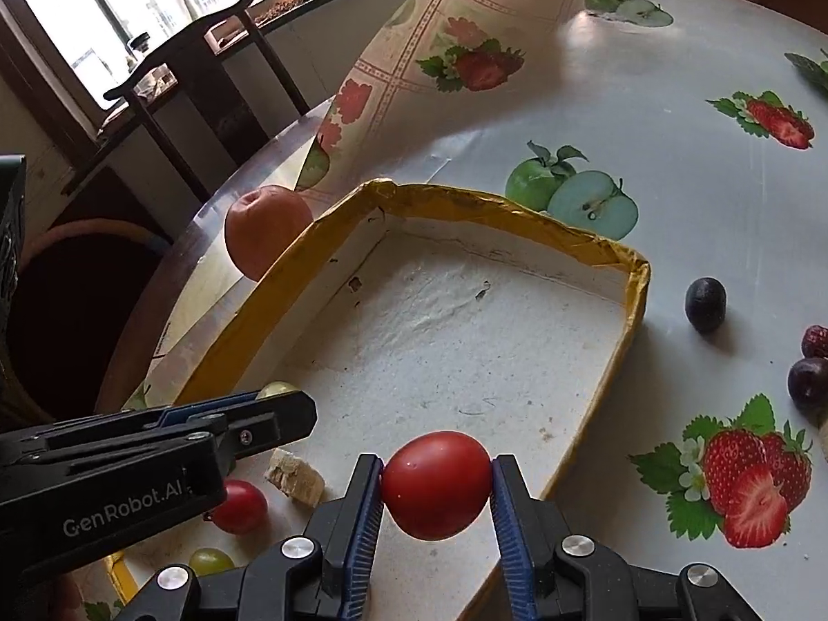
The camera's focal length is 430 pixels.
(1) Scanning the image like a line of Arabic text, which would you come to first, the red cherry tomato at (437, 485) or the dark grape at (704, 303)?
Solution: The dark grape
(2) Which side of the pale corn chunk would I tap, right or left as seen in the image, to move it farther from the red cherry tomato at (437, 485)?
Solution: Right
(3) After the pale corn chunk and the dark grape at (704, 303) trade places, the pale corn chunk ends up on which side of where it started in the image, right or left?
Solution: Right
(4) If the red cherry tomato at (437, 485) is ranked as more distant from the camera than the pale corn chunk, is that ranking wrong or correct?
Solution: Wrong
